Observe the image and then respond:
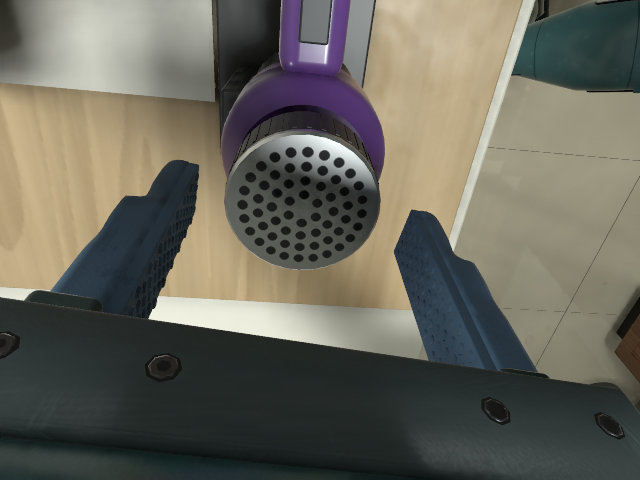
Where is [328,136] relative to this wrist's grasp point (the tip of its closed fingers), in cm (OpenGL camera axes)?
(0.9, 2.4, 1.2)

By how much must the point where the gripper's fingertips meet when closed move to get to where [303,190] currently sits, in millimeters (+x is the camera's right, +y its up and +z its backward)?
(0, 7, 2)

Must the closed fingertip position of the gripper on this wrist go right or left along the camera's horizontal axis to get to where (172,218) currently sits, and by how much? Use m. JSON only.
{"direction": "left", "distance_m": 0.034}

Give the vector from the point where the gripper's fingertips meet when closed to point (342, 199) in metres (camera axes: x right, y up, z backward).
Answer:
(0.014, 0.004, 0.000)

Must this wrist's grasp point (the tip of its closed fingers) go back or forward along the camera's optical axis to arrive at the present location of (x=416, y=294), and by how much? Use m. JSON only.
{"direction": "back", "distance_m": 0.018}

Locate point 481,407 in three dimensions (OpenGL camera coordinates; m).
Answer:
(0.025, -0.026, -0.065)

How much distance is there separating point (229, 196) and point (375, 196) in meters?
0.05

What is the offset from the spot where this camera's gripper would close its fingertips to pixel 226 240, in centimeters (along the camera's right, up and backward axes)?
(-8.2, -1.1, -24.2)

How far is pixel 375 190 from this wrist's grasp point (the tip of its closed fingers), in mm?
27

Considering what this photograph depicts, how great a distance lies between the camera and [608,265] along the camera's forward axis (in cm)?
144.8

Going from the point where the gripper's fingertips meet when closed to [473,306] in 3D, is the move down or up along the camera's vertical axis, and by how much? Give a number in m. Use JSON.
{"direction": "down", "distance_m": 0.028}

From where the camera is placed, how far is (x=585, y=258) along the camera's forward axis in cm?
142.9

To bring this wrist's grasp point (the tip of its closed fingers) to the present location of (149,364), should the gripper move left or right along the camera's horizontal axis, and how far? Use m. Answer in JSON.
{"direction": "left", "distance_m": 0.017}

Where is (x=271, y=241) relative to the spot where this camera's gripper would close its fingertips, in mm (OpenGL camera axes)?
(-13, -11, -9)

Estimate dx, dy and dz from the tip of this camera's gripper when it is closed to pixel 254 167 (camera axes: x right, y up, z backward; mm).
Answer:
(-17, 15, 7)

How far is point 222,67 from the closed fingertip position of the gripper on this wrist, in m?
0.20

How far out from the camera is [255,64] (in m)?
0.31

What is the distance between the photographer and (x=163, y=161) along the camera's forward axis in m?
0.35

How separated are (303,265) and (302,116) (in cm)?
5.8

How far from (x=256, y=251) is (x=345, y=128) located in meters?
0.06
